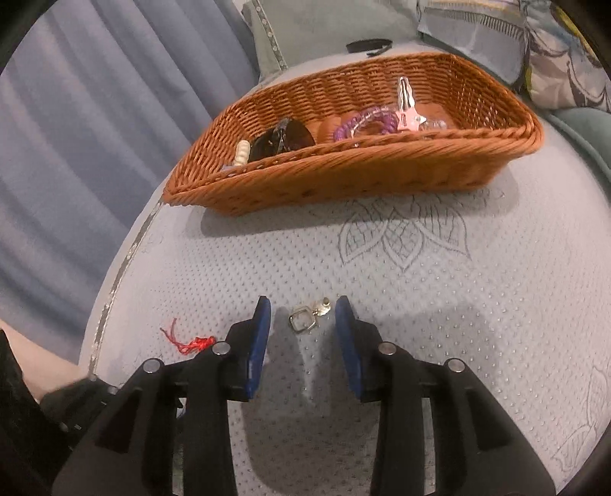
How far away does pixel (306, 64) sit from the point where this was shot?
71.4 cm

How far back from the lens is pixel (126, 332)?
19.2 cm

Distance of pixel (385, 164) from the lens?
10.2 cm

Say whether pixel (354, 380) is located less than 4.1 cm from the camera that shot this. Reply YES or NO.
NO

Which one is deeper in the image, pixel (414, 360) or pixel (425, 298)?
Pixel (425, 298)

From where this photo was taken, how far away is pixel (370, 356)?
7.5 cm

